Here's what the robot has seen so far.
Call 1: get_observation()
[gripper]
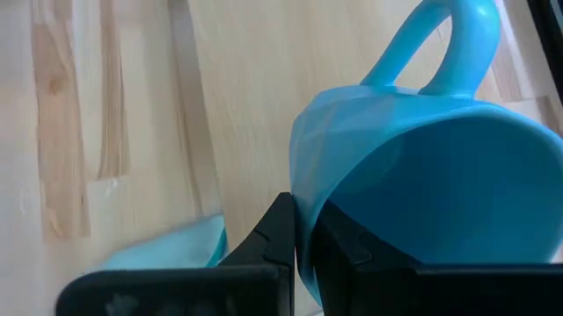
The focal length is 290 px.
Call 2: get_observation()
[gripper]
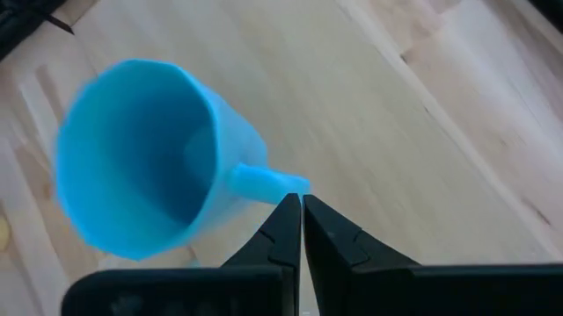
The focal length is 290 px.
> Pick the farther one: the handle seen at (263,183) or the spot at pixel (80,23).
The spot at pixel (80,23)
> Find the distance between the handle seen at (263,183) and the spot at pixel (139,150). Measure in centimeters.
8.6 cm
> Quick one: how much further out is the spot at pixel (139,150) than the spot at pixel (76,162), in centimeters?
2.7 cm
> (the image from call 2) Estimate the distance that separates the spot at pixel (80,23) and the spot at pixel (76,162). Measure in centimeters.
19.9 cm
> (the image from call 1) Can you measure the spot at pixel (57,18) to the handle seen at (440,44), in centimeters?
36.3 cm
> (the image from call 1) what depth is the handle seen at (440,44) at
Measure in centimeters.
22.8 cm
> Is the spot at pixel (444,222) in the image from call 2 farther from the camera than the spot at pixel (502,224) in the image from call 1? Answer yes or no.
Yes
